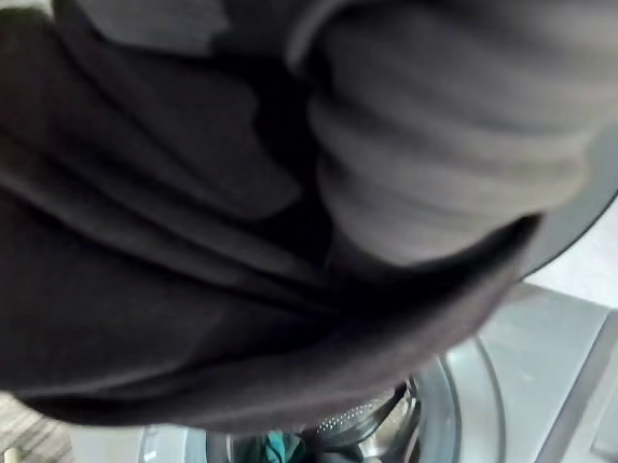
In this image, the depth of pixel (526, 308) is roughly 36.8 cm.
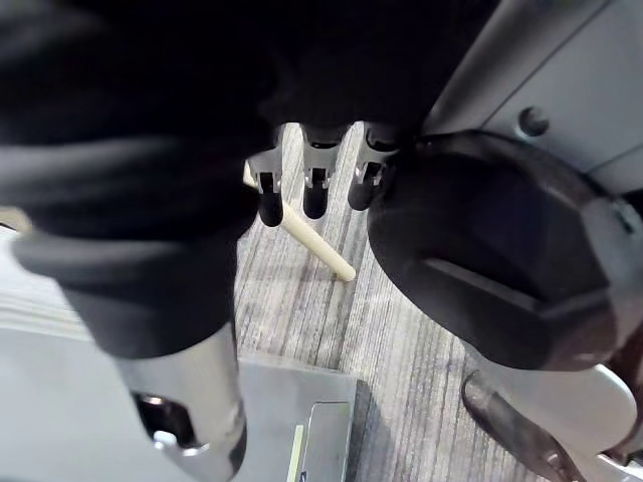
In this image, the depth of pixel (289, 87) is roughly 4.9 cm.
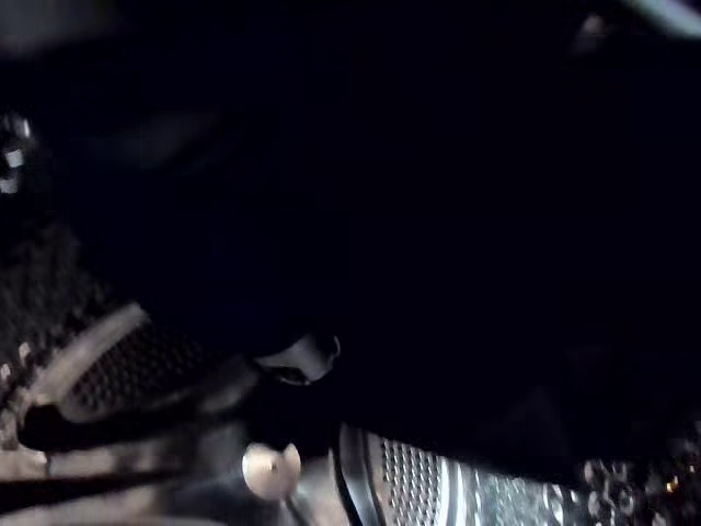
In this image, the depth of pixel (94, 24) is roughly 5.0 cm.
